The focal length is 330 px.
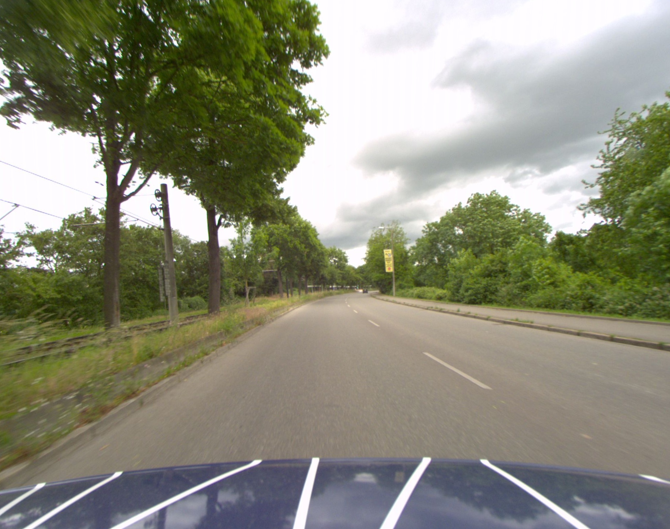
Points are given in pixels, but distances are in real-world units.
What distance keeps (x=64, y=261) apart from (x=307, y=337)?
78.0ft

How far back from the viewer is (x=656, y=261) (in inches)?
491

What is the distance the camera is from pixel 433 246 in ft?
177

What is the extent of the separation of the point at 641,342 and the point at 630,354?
106cm

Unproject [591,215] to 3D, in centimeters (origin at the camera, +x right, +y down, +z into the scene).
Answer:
(1655, -309, 2286)

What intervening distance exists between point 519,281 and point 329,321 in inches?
442

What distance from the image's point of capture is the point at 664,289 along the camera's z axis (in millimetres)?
13115

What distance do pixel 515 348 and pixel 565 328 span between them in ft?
11.7

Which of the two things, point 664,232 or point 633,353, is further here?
point 664,232

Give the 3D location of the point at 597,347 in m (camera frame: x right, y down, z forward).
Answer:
(6.57, 2.11, 8.53)

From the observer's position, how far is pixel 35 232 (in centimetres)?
2607

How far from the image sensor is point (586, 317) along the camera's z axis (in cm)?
1313

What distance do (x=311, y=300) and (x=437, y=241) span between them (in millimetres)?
24210

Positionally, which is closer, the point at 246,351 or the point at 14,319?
the point at 246,351

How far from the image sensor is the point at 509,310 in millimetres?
17826

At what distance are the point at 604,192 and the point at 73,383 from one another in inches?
1146

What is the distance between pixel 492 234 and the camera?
4551 centimetres

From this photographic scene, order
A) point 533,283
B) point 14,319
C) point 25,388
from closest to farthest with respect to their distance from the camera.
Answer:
1. point 25,388
2. point 533,283
3. point 14,319

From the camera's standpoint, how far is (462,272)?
28.4m

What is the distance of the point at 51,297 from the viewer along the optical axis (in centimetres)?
2115

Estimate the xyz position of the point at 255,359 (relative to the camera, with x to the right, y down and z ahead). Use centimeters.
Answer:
(-206, 243, 814)

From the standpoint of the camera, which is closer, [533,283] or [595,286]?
[595,286]

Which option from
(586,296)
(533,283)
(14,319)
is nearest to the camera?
(586,296)
